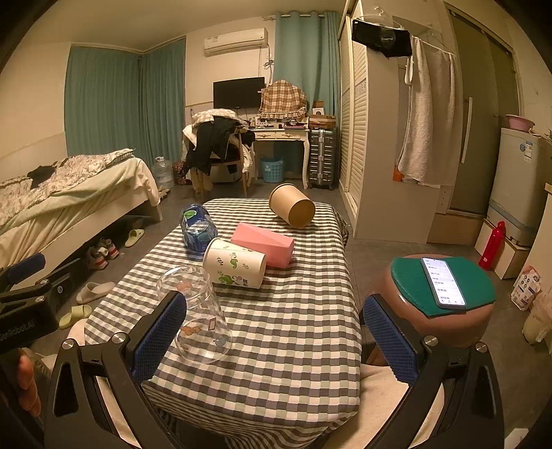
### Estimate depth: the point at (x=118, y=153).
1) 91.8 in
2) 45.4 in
2

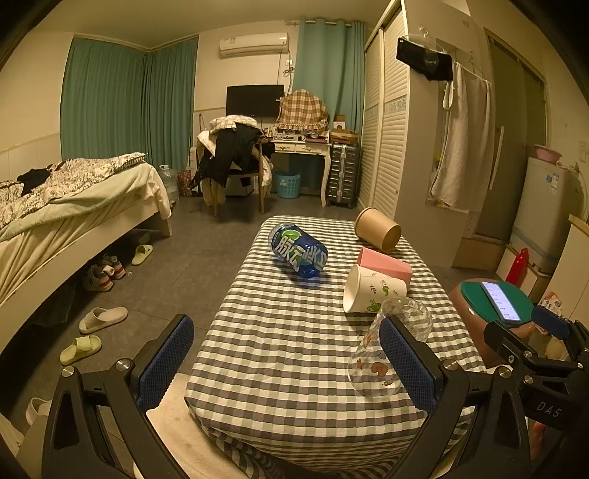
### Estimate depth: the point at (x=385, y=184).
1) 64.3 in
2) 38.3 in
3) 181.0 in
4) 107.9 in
1

